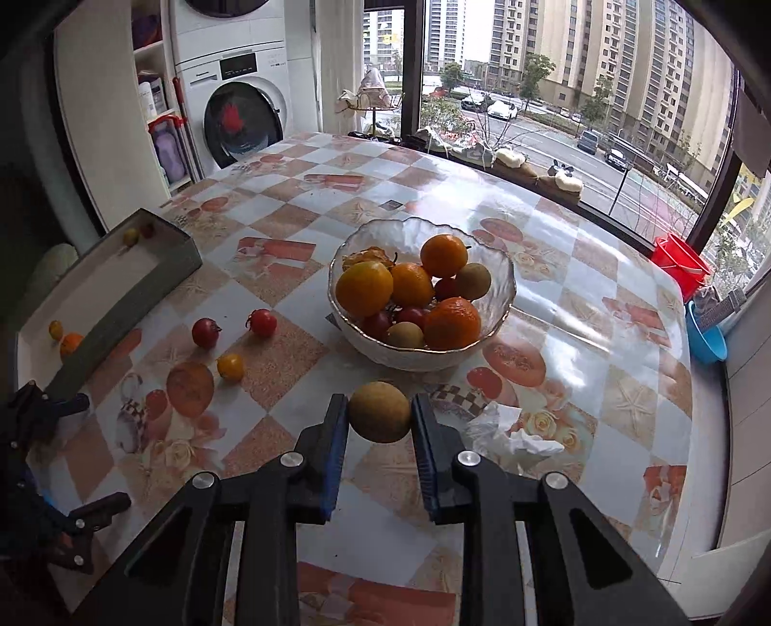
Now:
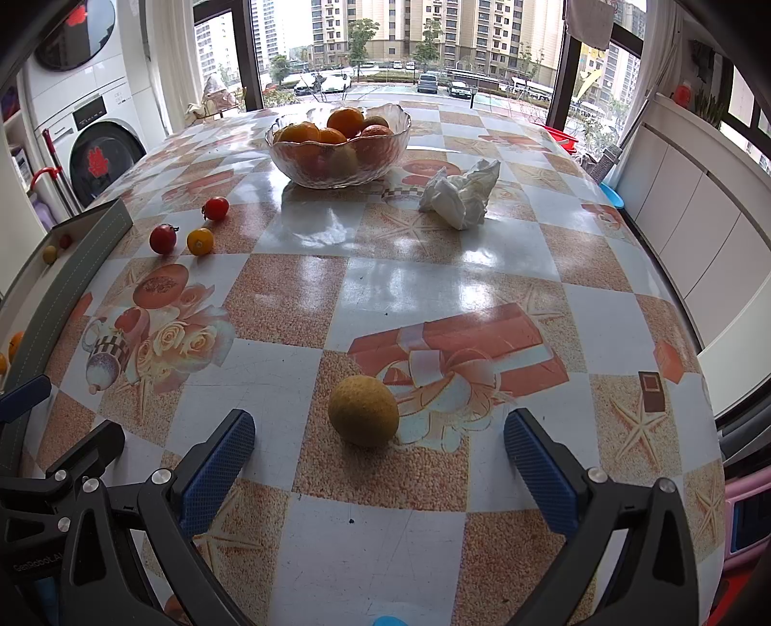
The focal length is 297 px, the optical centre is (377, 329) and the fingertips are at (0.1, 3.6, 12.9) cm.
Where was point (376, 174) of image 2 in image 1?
[435, 369]
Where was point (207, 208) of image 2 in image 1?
[254, 319]
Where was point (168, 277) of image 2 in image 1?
[197, 382]
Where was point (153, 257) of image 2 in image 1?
[193, 346]
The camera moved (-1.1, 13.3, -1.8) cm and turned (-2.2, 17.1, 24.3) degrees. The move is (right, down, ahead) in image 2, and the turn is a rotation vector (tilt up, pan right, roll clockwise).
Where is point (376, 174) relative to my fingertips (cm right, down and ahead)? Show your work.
Match in image 1: (435, 369)
Lens distortion: too large to triangulate
Depth: about 20.5 cm
Right of the camera: about -0.1 cm
Down from the camera: about -11.9 cm
Offset = (right, down, depth) - fingertips = (-0.1, -11.9, 20.5) - (0.1, 3.6, 12.9) = (-0.2, -15.5, 7.6) cm
Is that point where the fingertips would close? no
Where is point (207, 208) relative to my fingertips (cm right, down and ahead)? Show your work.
Match in image 1: (254, 319)
Lens distortion: too large to triangulate
Depth: about 19.0 cm
Right of the camera: about -13.3 cm
Down from the camera: about -9.5 cm
Offset = (right, down, depth) - fingertips = (-13.3, -9.5, 19.0) - (0.1, 3.6, 12.9) = (-13.4, -13.1, 6.1) cm
Is that point where the fingertips would close? no
